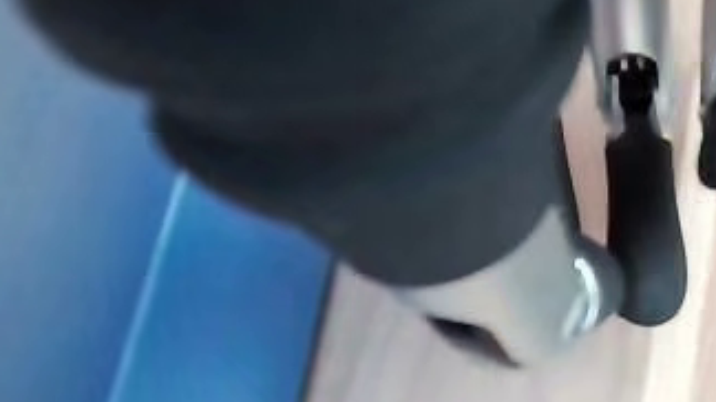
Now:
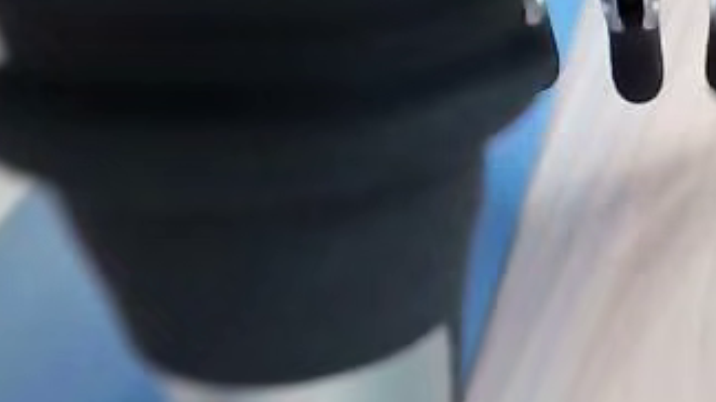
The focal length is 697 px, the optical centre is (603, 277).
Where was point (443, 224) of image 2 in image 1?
on the gripper
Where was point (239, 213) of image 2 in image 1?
on the gripper
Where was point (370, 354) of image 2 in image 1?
on the gripper
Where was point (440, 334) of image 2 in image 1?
on the gripper
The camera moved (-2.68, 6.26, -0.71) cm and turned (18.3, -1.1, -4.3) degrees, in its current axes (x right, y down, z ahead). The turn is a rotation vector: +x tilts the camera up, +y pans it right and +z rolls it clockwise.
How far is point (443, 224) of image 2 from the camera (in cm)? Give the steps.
In image 1: it moves with the camera, so can't triangulate
Estimated depth ~ 6.5 cm
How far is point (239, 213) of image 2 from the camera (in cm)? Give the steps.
In image 1: it moves with the camera, so can't triangulate
Estimated depth ~ 5.3 cm
